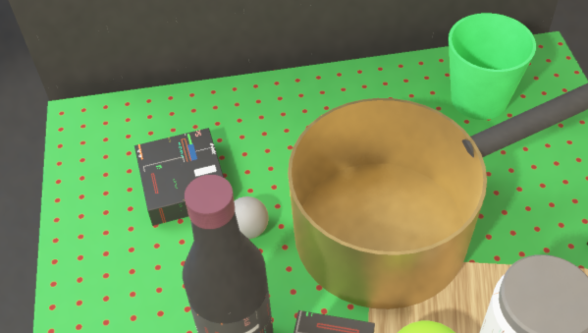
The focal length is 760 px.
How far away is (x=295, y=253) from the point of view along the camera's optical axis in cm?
71.4

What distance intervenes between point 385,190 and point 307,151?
0.325 ft

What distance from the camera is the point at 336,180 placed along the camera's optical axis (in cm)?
76.0

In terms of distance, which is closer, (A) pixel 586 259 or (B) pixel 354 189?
(A) pixel 586 259

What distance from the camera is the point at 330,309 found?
67.7cm

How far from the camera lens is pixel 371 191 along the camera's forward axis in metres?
0.751

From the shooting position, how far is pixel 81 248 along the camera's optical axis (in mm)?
726

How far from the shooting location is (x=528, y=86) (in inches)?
32.94

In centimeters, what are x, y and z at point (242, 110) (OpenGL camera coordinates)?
(-5.6, 6.1, -82.9)

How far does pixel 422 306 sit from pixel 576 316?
0.168 m

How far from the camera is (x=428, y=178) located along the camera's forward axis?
758mm

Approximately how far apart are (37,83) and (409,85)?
1.264 m

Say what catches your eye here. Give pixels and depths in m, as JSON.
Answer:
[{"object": "ball", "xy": [250, 216], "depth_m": 0.698}, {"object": "bottle", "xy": [227, 285], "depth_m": 0.518}, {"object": "cup", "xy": [487, 51], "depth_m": 0.815}]

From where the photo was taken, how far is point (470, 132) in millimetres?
799

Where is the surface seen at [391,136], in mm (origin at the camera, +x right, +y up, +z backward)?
(95, 30, -738)

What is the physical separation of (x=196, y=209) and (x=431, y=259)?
0.767 feet

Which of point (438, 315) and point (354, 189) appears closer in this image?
point (438, 315)
